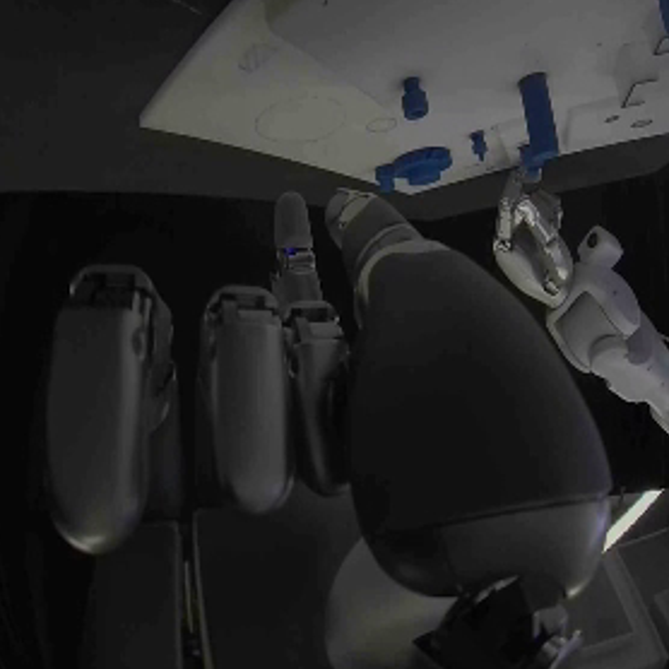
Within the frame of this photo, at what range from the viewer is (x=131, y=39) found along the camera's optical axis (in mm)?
100

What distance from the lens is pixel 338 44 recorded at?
0.342 feet

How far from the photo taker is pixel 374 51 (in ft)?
0.36

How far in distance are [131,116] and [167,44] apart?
0.204 feet

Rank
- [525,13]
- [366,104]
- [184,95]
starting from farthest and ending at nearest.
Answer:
[366,104]
[184,95]
[525,13]

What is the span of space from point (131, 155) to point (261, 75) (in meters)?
0.12

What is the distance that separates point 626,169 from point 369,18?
0.62 meters

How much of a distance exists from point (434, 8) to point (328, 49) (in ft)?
0.14

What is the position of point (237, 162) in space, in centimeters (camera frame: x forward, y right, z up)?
(25.6, -8.6, 11.7)

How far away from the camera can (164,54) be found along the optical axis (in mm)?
115

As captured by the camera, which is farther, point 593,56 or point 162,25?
point 593,56

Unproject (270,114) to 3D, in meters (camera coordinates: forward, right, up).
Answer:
(0.177, -0.041, 0.107)

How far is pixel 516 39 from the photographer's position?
103 mm

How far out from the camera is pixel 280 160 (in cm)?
26.8

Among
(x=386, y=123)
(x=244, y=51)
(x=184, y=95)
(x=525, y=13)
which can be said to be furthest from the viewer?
(x=386, y=123)

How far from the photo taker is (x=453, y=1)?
0.276 feet

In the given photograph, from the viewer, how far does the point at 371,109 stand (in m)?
0.19

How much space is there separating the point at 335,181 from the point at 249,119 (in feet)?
0.62

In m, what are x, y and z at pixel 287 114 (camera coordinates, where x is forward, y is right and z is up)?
(0.181, -0.031, 0.109)

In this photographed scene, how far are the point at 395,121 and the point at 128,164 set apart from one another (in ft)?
0.68

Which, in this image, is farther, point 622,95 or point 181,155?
point 181,155

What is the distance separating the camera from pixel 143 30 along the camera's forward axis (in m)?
0.10

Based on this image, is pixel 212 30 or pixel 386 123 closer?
pixel 212 30
